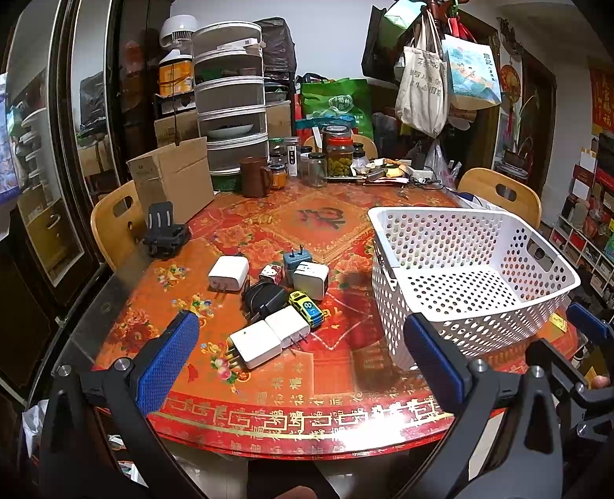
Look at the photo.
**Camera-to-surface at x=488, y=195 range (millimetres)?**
The depth of the surface at x=488, y=195 is 752 mm.

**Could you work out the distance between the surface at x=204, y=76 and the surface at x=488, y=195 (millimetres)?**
The segment joining the surface at x=204, y=76 and the surface at x=488, y=195 has a length of 1138 mm.

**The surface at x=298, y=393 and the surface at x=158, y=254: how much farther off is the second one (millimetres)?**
Measured from the camera, the surface at x=158, y=254 sits behind the surface at x=298, y=393 by 217 mm.

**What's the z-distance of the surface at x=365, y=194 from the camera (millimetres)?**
Seen from the camera, the surface at x=365, y=194 lies at a depth of 727 mm.

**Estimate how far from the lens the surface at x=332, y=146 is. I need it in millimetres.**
From where the picture was taken, the surface at x=332, y=146 is about 783 mm away.

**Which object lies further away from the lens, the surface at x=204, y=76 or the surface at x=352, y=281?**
When the surface at x=204, y=76 and the surface at x=352, y=281 are compared by camera distance, the farther is the surface at x=204, y=76.

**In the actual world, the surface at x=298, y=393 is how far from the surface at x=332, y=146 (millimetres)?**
The 3D distance between the surface at x=298, y=393 and the surface at x=332, y=146 comes to 758 mm.

